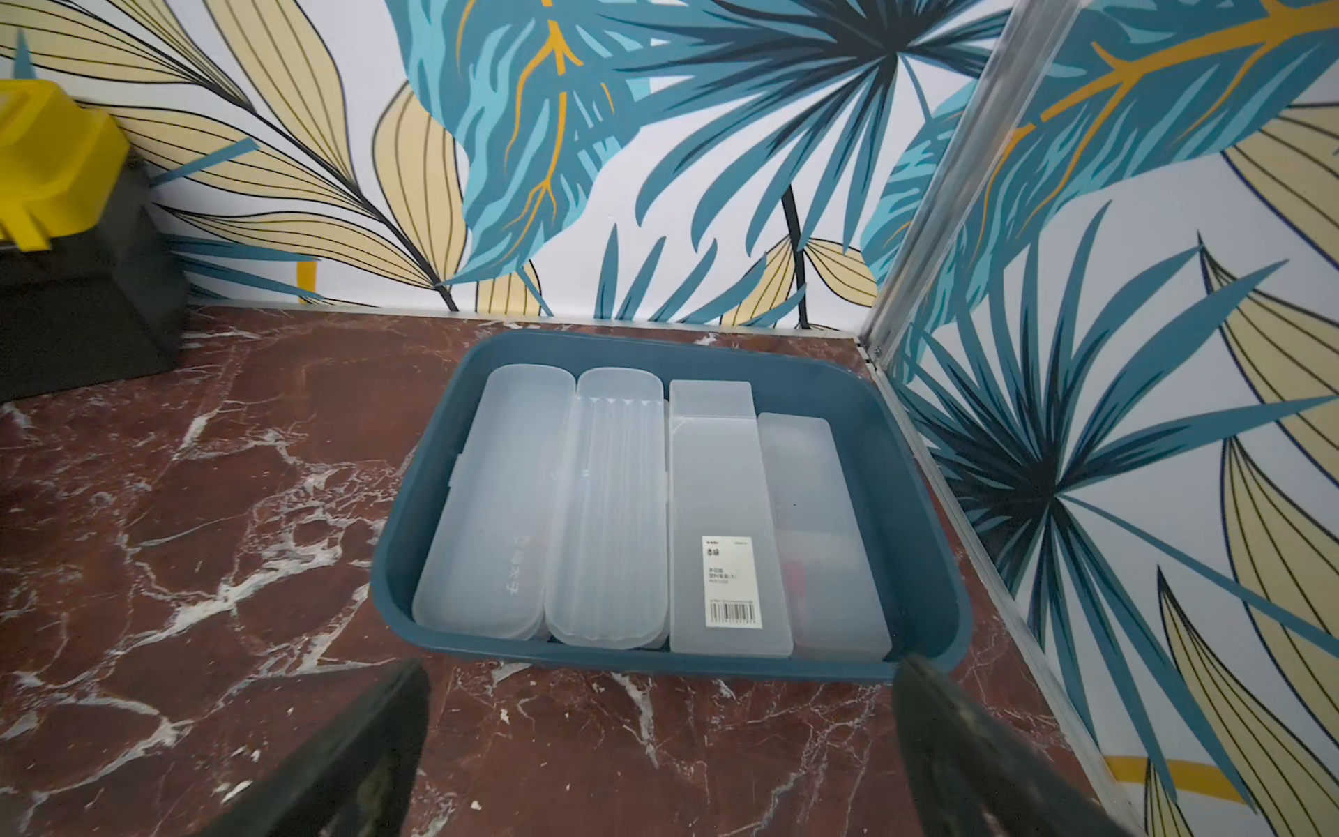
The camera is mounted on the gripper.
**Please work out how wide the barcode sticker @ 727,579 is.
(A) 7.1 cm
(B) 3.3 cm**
B

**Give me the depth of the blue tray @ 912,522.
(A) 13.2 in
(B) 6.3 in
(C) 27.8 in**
A

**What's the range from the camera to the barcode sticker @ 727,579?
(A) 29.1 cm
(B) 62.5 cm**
A

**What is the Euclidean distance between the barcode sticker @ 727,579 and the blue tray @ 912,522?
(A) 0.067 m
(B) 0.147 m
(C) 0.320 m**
B

